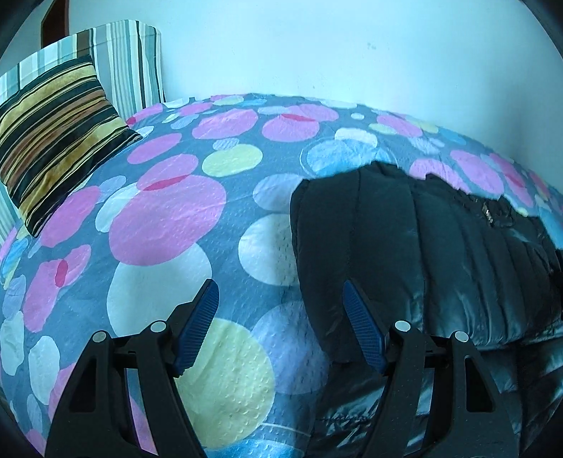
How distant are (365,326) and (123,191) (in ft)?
1.287

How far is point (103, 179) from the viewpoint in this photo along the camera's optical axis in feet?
1.142

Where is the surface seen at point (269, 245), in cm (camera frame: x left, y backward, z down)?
(1.2, -21.8, 1.6)

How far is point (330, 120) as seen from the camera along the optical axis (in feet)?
1.451

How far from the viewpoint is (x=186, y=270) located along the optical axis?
0.196m

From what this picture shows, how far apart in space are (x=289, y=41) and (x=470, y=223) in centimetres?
64.9

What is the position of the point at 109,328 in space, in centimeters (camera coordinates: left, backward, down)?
(16.2, -14.4, 9.4)

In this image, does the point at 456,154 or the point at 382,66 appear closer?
the point at 456,154

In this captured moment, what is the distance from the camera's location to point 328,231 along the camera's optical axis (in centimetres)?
16.4

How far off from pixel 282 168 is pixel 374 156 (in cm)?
16.4

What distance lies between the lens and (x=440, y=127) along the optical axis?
0.468m

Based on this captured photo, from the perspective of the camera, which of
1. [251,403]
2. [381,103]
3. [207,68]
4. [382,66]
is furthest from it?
[207,68]

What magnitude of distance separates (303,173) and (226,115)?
32.3 cm

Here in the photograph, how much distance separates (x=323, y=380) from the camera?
13.0cm

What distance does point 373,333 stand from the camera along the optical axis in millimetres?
72

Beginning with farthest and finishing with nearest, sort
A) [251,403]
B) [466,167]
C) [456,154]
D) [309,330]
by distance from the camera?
[456,154]
[466,167]
[309,330]
[251,403]

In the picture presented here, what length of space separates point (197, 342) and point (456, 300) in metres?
0.164

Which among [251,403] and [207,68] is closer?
[251,403]

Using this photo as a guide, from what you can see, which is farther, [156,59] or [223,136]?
[156,59]

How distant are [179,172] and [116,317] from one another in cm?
24.5

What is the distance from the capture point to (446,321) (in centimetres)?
10.8

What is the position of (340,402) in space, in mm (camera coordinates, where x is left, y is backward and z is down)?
(-35, -98, 104)

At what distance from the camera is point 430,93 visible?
433mm
